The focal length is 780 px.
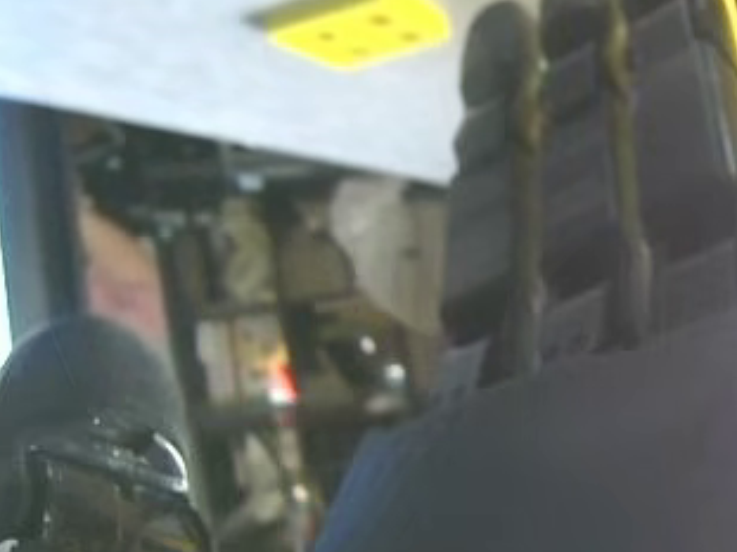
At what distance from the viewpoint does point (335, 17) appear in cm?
23.3

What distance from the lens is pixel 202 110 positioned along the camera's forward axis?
12.31 inches

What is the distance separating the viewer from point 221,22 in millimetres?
241

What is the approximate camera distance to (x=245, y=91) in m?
0.301

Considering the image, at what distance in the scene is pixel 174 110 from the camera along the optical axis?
1.012 feet

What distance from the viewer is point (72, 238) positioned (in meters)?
0.490

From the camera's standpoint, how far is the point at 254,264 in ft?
4.863

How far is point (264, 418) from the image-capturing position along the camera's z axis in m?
1.540

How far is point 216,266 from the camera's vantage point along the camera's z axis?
57.58 inches
